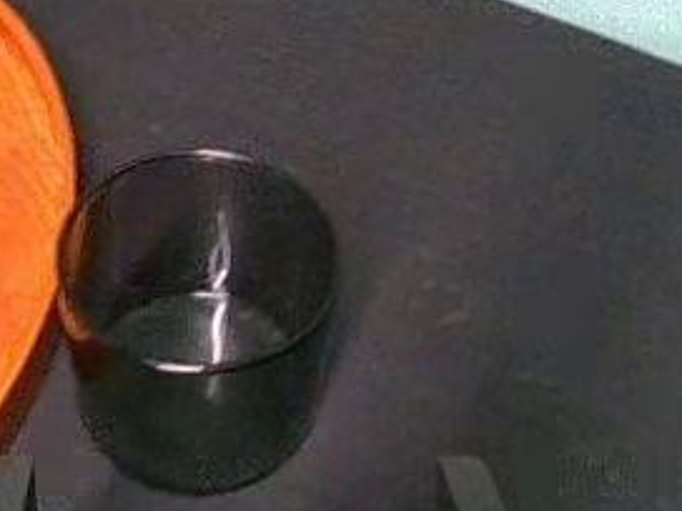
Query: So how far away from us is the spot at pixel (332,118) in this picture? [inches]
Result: 13.5 in
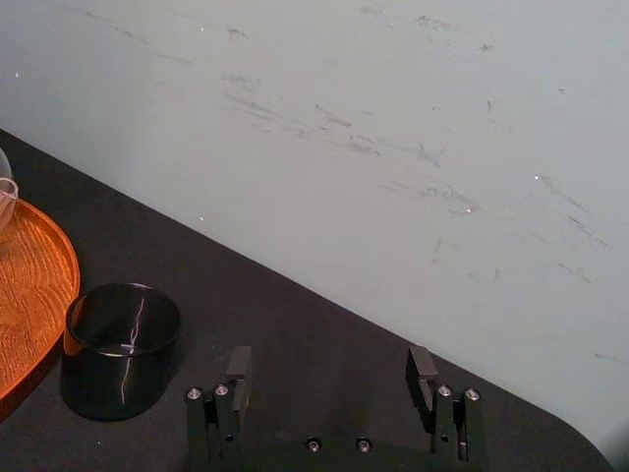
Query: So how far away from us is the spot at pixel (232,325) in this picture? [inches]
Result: 13.8 in
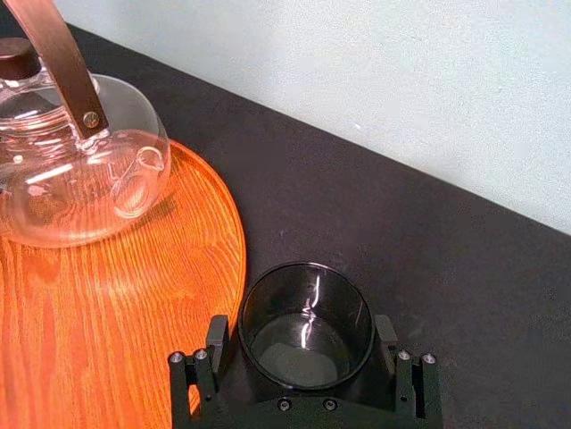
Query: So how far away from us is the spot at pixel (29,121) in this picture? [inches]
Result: 8.2 in
